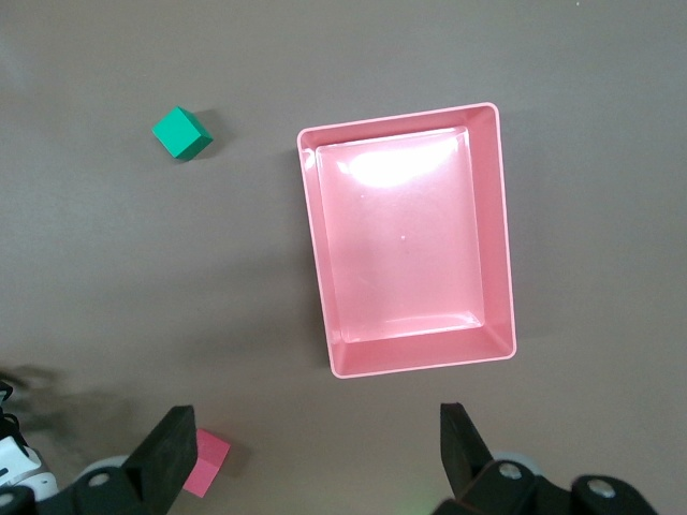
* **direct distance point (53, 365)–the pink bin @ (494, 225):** 71 centimeters
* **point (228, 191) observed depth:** 61 centimeters
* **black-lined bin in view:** false
